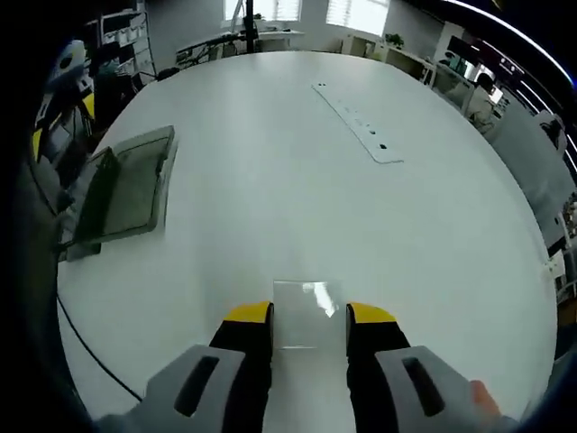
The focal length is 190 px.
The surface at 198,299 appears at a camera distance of 130 mm.
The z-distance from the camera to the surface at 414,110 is 353 mm.
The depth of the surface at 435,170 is 240 mm.
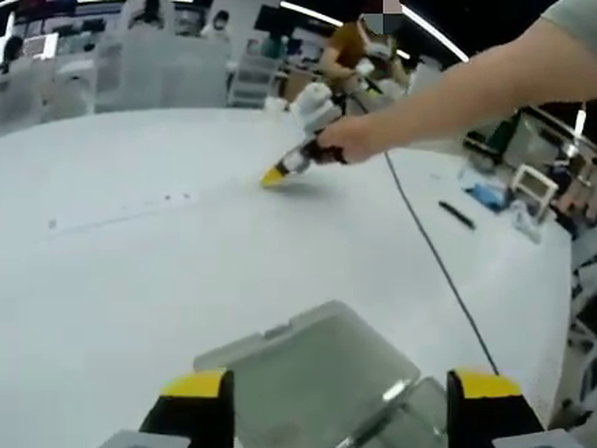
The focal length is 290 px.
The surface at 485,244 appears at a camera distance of 578 mm.
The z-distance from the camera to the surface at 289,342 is 254 mm.
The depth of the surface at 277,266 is 362 mm.
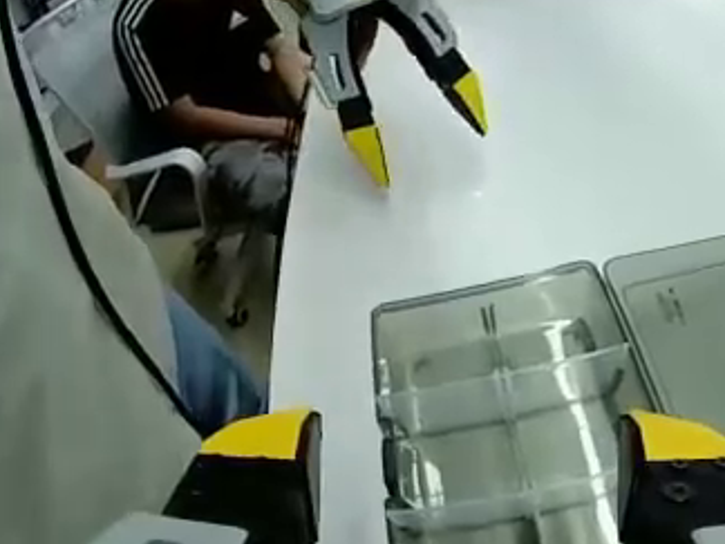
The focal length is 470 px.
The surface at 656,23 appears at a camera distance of 436 mm.
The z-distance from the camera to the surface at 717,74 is 346 mm.
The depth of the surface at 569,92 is 388 mm.
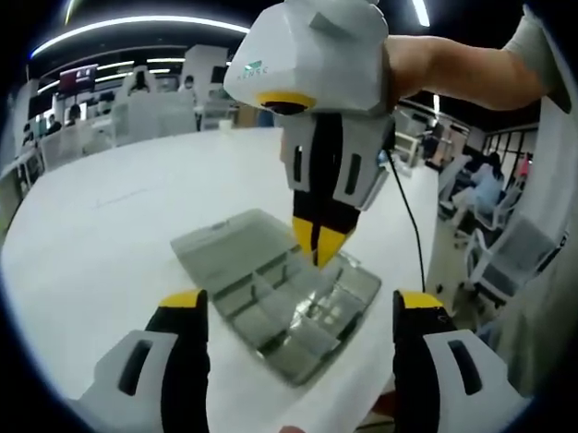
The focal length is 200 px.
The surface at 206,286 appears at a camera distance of 196 mm.
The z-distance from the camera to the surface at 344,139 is 112 mm.
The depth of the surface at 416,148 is 1013 mm.
